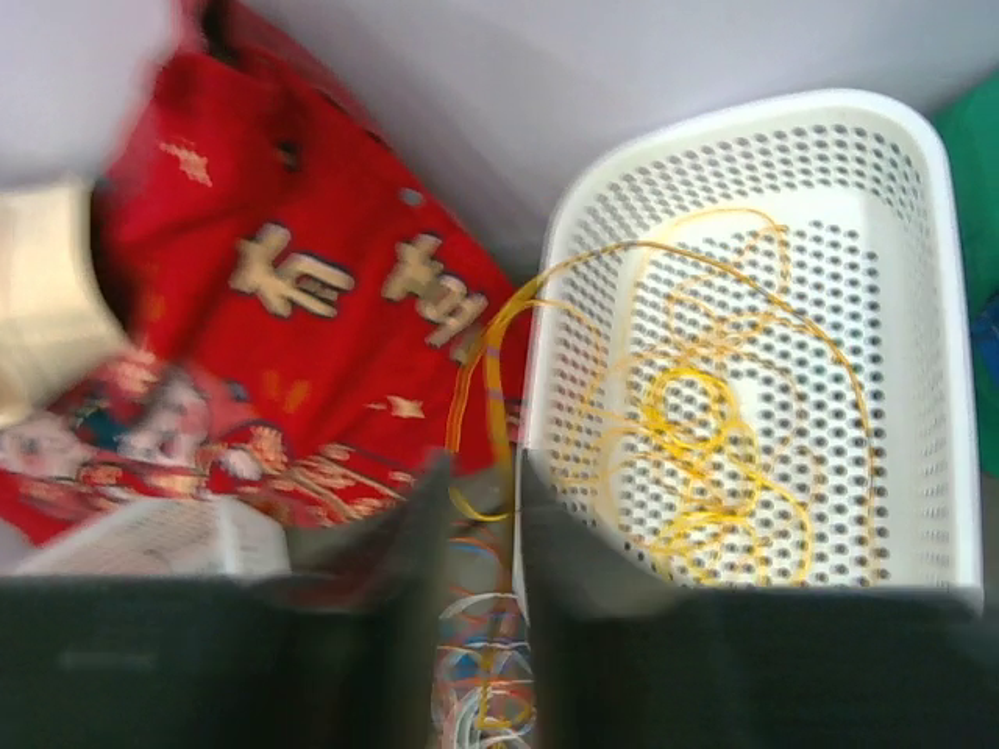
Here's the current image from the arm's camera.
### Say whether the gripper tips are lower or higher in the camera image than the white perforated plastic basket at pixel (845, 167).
lower

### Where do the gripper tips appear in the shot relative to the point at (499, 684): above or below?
above

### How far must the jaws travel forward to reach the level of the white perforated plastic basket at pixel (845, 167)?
284 millimetres

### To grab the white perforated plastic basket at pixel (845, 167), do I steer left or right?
right

